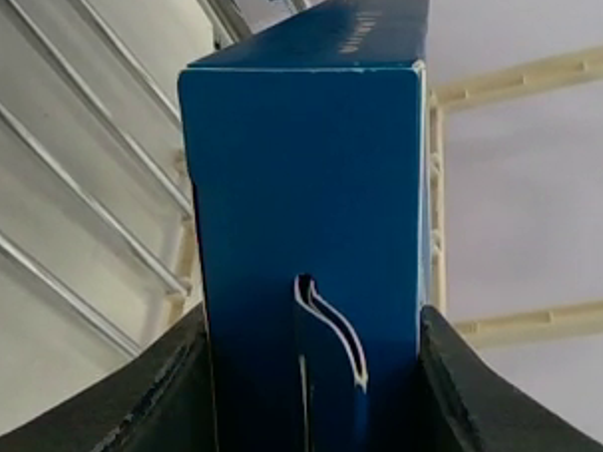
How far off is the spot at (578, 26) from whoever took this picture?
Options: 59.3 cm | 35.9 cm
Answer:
59.3 cm
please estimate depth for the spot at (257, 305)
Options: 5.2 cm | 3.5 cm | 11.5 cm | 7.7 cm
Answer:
11.5 cm
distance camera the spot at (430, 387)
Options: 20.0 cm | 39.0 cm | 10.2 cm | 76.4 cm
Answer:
10.2 cm
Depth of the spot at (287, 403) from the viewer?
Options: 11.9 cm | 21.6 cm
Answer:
11.9 cm
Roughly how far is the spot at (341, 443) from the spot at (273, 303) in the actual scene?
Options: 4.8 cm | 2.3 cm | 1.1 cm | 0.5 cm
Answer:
2.3 cm
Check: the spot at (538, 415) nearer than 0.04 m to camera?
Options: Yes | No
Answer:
No
